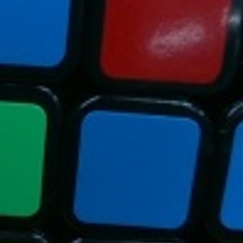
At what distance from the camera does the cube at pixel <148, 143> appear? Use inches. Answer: approx. 3.0 inches
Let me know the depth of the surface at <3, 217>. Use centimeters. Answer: approx. 7.8 centimeters
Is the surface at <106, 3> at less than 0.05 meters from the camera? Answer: no
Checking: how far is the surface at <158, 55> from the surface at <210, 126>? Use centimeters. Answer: approx. 1.3 centimeters
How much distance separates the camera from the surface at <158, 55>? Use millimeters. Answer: approx. 75 millimeters
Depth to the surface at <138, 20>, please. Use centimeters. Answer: approx. 7.4 centimeters
